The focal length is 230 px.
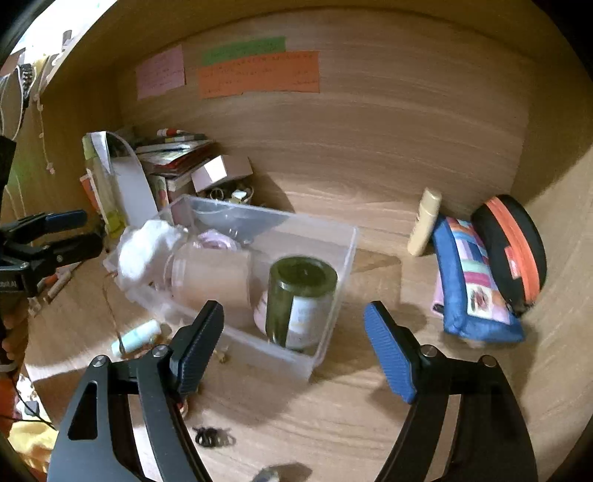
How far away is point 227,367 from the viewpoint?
19.8 centimetres

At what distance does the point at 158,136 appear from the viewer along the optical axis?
0.369 m

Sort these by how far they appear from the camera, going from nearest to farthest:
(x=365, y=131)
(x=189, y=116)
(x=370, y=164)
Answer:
1. (x=365, y=131)
2. (x=370, y=164)
3. (x=189, y=116)

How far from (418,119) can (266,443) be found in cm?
39.7

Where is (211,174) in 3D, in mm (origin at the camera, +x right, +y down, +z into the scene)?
(-121, -108, 317)

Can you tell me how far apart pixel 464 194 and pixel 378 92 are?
0.194 metres

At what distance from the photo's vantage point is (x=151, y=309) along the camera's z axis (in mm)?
238

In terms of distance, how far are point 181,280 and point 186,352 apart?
0.118 metres

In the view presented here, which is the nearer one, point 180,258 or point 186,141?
point 180,258

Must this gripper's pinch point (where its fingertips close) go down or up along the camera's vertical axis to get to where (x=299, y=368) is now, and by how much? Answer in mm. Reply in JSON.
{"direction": "down", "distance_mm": 56}

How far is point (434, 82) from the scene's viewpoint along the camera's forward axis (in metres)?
0.194

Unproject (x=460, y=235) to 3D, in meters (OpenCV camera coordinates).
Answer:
(0.215, -0.014, 0.237)

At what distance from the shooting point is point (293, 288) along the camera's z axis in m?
0.123

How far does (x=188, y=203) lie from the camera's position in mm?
317

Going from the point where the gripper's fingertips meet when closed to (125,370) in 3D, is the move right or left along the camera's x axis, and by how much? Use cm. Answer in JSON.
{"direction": "left", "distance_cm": 6.1}

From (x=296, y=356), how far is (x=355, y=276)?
0.176m

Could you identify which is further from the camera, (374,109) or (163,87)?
(163,87)

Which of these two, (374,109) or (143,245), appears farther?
(374,109)

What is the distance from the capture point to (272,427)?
15.2cm

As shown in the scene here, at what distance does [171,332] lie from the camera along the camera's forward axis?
225 millimetres

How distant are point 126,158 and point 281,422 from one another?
1.334ft

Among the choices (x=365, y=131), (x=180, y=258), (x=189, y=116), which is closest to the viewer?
(x=180, y=258)

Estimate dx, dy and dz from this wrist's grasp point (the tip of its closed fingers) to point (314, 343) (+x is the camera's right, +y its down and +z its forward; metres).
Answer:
(0.013, 0.026, 0.011)

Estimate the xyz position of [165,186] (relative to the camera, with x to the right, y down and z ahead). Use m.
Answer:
(-0.201, -0.096, 0.314)

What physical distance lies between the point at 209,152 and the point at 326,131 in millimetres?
207

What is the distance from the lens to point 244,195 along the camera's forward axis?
0.340 meters

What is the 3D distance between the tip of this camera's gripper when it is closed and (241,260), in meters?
0.079
